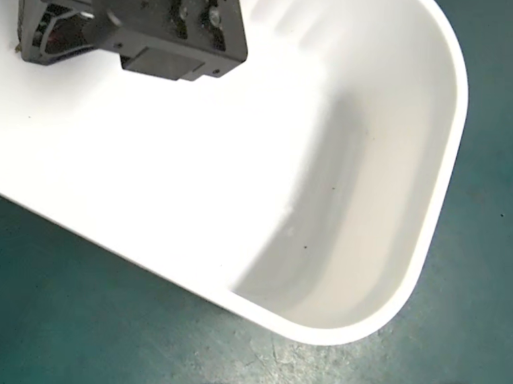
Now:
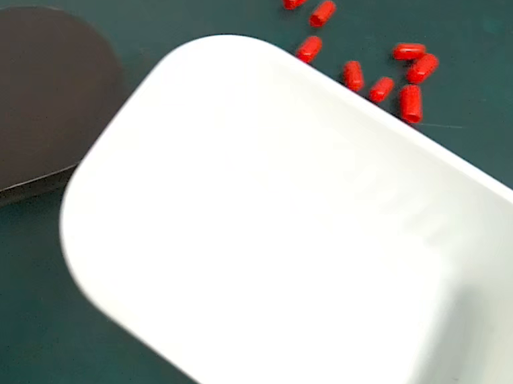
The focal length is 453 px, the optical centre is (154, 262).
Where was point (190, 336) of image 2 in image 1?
[50, 180]
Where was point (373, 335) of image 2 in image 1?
[251, 154]
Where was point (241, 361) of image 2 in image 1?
[111, 200]
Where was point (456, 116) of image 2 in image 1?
out of view
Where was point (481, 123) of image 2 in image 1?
out of view
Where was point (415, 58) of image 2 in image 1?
out of view
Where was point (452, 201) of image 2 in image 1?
out of view
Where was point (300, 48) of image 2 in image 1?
out of view
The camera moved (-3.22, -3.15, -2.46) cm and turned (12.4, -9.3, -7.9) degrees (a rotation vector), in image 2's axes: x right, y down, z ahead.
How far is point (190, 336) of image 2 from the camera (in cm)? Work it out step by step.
In image 1: (50, 180)
Lens distortion: small, but non-square pixels can throw off triangulation
Depth by eye ≈ 25.4 cm
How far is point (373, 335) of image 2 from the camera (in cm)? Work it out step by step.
In image 1: (251, 154)
Lens distortion: small, but non-square pixels can throw off triangulation
Depth by eye ≈ 26.4 cm
